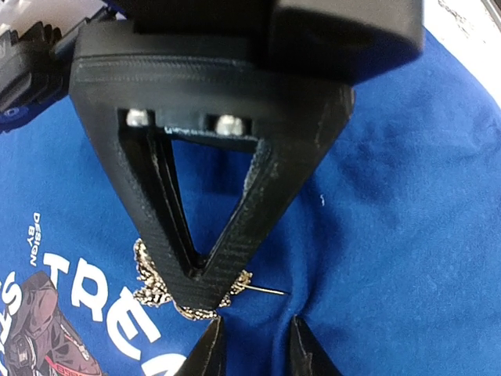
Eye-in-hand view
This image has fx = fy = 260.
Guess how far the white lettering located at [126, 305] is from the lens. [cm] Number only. 11
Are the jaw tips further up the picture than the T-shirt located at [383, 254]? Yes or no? no
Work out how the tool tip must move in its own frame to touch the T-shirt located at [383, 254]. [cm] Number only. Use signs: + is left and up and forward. (-5, +2, +2)
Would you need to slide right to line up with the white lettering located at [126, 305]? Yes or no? no
